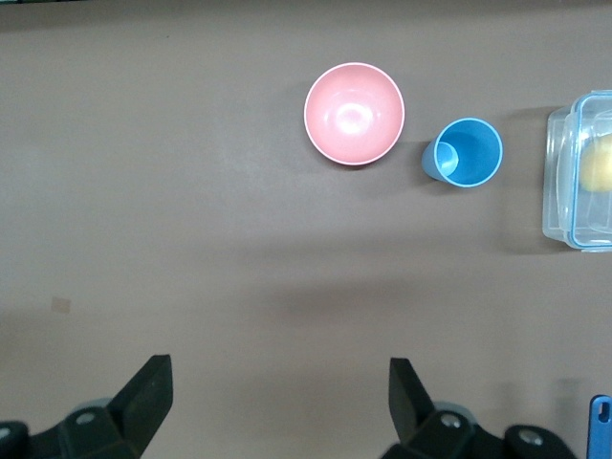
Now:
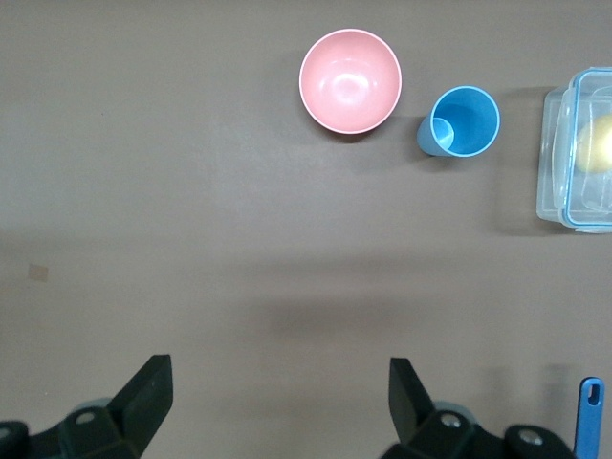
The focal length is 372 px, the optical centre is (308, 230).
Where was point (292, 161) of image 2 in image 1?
[299, 189]
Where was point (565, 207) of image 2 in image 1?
[570, 229]
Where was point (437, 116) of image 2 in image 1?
[441, 142]
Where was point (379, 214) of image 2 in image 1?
[386, 238]
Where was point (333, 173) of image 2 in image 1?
[340, 200]
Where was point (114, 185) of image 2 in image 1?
[129, 220]
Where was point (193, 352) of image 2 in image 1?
[211, 376]
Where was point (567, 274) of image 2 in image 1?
[575, 291]
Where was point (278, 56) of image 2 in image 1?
[283, 88]
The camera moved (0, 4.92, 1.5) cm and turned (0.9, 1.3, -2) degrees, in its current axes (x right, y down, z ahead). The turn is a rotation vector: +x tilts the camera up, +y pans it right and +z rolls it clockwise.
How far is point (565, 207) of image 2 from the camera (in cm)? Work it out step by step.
Same point in image 1: (570, 229)
Lens distortion: small
Corrected for the turn = (570, 229) rotated by (-0.9, -1.3, 2) degrees = (557, 244)
Shift in y = 244 - 207 = 37 px
Pixels from centre = 244 - 230 = 14 px
Depth = (focal length * move down - pixels from centre * move ahead) / shift = (372 * 4.92 - 14 * 1.5) / 37 = (1830.24 - 21) / 37 = 1809.24 / 37 = 48.9 cm
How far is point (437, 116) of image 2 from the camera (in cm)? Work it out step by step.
Same point in image 1: (441, 142)
Lens distortion: small
Corrected for the turn = (441, 142) rotated by (-0.9, -1.3, 2) degrees = (434, 153)
Shift in y = 153 - 116 = 37 px
Pixels from centre = 153 - 230 = -77 px
Depth = (focal length * move down - pixels from centre * move ahead) / shift = (372 * 4.92 - (-77) * 1.5) / 37 = (1830.24 - (-115.5)) / 37 = 1945.74 / 37 = 52.6 cm
